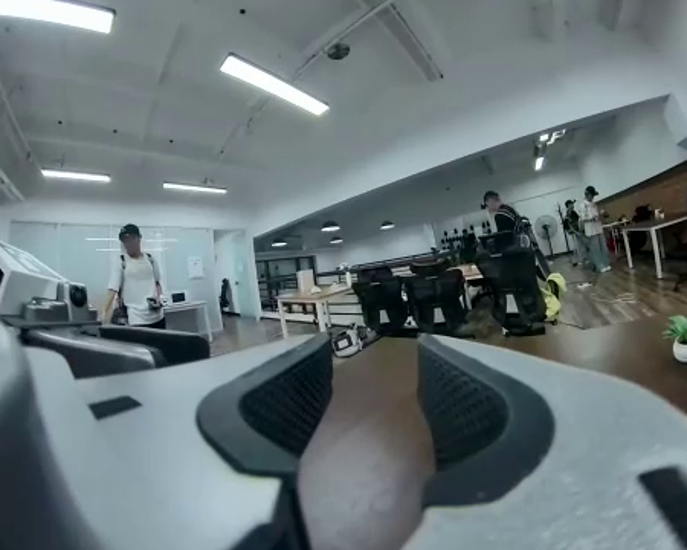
[request] Check whether the distance from the camera to pixel (521, 318) is below 3 m. (Y/N)
[reply] Y.
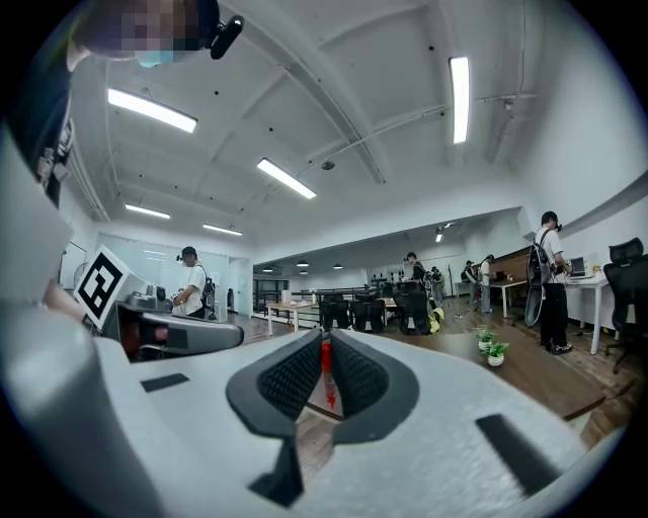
[request] Check whether the distance from the camera to pixel (229, 251) is below 12 m. (Y/N)
[reply] Y.
